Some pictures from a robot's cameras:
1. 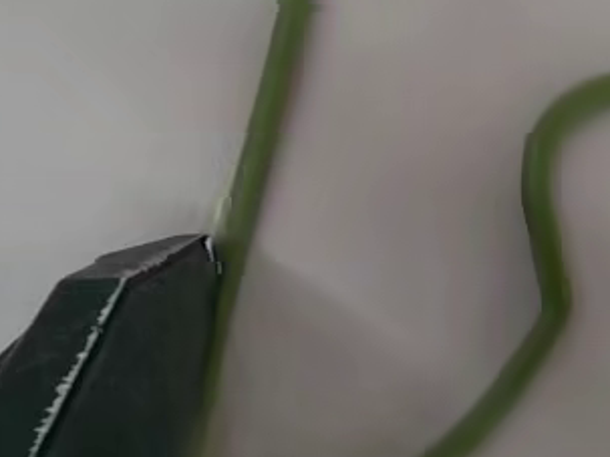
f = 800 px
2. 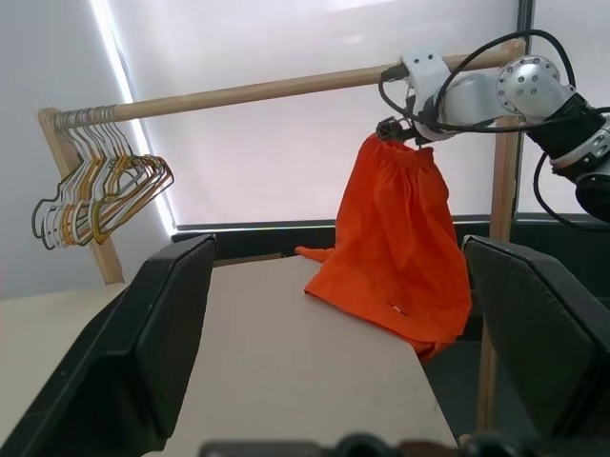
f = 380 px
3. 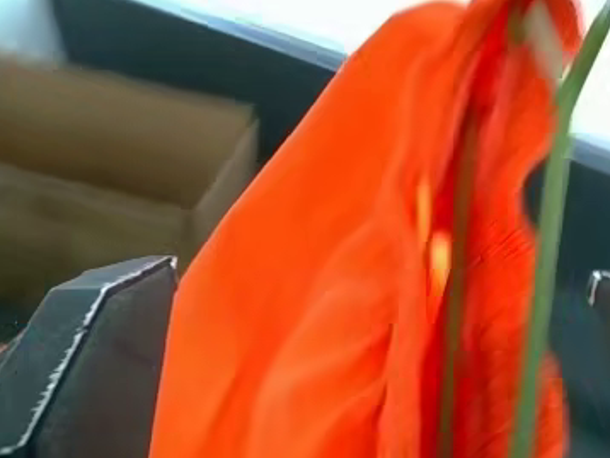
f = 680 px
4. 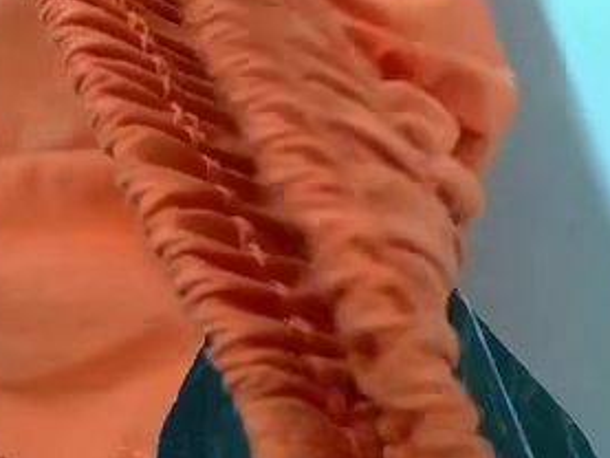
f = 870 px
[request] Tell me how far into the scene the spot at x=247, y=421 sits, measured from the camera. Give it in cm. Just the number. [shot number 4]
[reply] 6.5
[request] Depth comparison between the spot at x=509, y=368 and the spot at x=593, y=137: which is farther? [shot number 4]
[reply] spot at x=593, y=137
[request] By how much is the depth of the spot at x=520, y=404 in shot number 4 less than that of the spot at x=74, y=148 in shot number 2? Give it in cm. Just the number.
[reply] 64.0
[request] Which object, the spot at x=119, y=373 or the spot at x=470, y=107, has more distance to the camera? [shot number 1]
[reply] spot at x=470, y=107
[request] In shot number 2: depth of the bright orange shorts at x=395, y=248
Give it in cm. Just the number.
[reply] 59.9
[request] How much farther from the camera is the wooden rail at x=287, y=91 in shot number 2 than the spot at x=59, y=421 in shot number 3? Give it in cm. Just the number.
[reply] 56.8
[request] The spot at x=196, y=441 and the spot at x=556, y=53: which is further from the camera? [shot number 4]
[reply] spot at x=556, y=53
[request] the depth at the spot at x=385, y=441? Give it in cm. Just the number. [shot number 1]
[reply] 11.8
